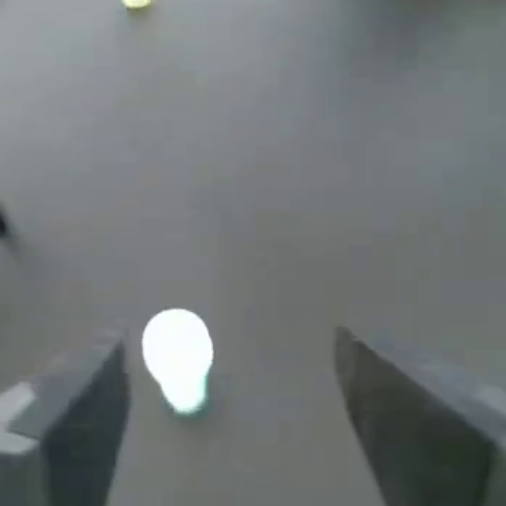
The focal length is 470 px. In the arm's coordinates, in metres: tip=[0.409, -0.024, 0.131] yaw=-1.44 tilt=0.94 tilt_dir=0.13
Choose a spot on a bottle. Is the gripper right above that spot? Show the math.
Bottle: at (178, 357)
Where the gripper would land: (214, 469)
Offset right in the image ≈ -0.015 m
Offset up in the image ≈ 0.030 m
Image right, in the arm's axes = (cos(yaw), sin(yaw)) = (cos(-1.44), sin(-1.44)) = (0.130, -0.991)
Image up, in the arm's axes = (-sin(yaw), cos(yaw)) = (0.991, 0.130)
Move = offset right * image right + offset up * image up = -0.015 * (0.130, -0.991) + 0.030 * (0.991, 0.130) = (0.028, 0.019) m
New position = tip + move = (0.409, -0.024) + (0.028, 0.019) = (0.437, -0.005) m
Length of the move = sqrt(0.028^2 + 0.019^2) = 0.034 m
Lined up (within 0.02 m)? 0.034 >= 0.02, so no
